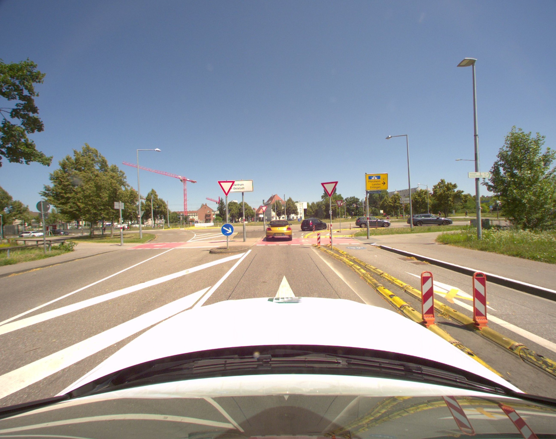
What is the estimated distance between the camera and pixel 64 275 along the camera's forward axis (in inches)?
279

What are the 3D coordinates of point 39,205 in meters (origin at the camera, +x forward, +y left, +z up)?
(10.83, 12.60, 0.65)

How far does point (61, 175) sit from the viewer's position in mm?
26139

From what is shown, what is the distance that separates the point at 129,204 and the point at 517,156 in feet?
118

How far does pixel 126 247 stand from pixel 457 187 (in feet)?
220

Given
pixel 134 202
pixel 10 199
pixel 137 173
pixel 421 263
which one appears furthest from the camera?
pixel 10 199

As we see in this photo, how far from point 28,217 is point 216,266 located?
8299cm

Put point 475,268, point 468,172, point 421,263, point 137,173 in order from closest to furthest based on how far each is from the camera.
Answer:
1. point 475,268
2. point 421,263
3. point 468,172
4. point 137,173

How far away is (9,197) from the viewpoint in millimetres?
45113

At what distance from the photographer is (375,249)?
32.5 feet

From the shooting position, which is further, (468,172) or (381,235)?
(381,235)

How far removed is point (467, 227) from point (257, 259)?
1299 centimetres

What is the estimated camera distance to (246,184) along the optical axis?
14133mm

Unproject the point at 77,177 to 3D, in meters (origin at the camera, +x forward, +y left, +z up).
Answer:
(26.54, 26.12, 5.19)

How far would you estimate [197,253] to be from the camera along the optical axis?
9.85 meters

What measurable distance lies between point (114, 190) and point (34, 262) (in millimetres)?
18178

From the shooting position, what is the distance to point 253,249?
1039 centimetres

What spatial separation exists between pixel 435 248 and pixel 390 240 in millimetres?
4196

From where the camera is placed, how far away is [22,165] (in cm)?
1311

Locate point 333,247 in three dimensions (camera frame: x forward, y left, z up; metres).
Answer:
(10.46, -2.59, -1.44)

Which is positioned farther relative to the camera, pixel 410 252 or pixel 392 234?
pixel 392 234

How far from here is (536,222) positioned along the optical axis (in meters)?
12.0

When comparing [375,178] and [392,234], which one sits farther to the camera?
[392,234]
